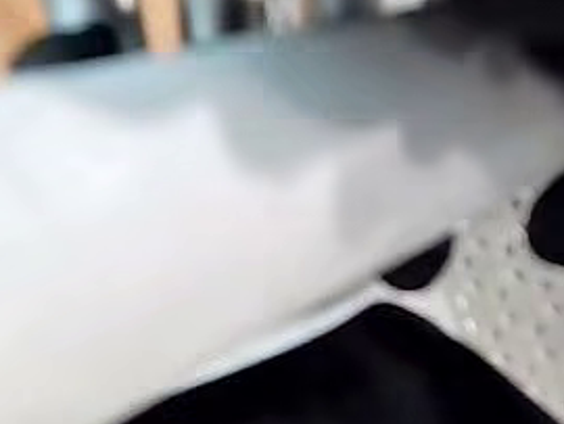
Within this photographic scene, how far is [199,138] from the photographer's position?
62 mm

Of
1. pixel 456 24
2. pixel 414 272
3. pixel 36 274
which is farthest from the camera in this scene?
pixel 414 272

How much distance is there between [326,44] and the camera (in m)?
0.074

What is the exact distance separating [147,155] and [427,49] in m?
0.038

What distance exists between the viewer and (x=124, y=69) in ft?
0.214

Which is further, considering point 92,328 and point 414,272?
point 414,272

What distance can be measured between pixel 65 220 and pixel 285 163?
0.023 metres

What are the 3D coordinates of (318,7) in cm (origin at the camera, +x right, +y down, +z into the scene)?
(0.6, -3.6, 11.3)

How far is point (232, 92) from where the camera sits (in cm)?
6.6

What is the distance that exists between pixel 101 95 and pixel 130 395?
3.0 centimetres

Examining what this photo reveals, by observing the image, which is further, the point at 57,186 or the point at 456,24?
the point at 456,24

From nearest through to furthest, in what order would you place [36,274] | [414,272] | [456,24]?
[36,274], [456,24], [414,272]

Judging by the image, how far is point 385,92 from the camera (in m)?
0.073

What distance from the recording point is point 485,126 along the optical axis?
3.16 inches

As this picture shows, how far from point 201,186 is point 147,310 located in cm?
1.3

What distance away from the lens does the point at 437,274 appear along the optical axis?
4.76 inches

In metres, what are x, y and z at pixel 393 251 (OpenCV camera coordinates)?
(0.014, 0.005, 0.079)

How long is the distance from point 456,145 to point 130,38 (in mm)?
67

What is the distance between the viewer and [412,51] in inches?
3.03

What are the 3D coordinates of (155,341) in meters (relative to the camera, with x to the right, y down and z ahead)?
(-0.013, 0.013, 0.062)

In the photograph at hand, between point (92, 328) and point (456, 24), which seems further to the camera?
point (456, 24)

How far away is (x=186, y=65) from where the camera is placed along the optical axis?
67 mm
